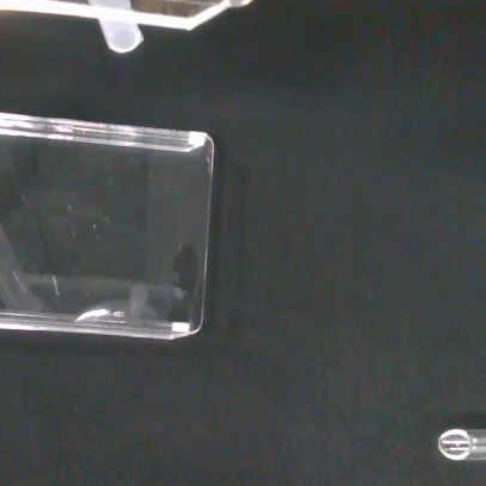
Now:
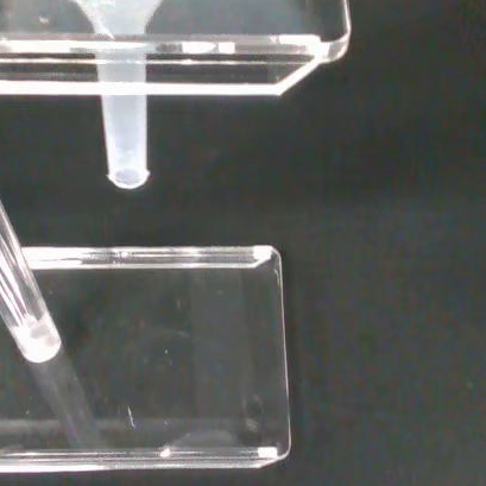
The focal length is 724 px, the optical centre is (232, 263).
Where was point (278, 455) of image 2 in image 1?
[190, 330]
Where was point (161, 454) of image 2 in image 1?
[82, 320]
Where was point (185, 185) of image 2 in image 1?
[128, 60]
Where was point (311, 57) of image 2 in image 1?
[220, 0]
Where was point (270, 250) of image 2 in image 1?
[204, 137]
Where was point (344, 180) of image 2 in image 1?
[285, 72]
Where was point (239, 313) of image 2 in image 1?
[168, 196]
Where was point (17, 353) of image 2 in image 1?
out of view
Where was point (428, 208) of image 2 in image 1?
[361, 110]
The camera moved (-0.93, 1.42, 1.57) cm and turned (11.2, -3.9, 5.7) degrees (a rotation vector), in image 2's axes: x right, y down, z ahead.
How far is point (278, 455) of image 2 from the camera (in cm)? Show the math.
Match in image 1: (190, 330)
Lens distortion: small
Without the rotation = (190, 330) rotated by (-11.2, 3.9, -5.7) degrees = (253, 478)
Disparity in x = 253 - 278 = -25 px
Pixels from centre = 253 - 232 = 21 px
Depth = (focal length * move right - pixels from centre * move ahead) / disparity = (724 * (-0.93) - 21 * 1.57) / (-25) = (-673.32 - 32.97) / (-25) = -706.29 / (-25) = 28.3 cm
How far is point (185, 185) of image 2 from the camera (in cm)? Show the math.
Match in image 1: (128, 60)
Lens distortion: small
Without the rotation = (128, 60) rotated by (-11.2, 3.9, -5.7) degrees = (169, 216)
Disparity in y = 216 - 185 = 31 px
Pixels from centre = 216 - 263 = -47 px
Depth = (focal length * move down - pixels from centre * move ahead) / disparity = (724 * 1.42 - (-47) * 1.57) / 31 = (1028.08 - (-73.79)) / 31 = 1101.87 / 31 = 35.5 cm
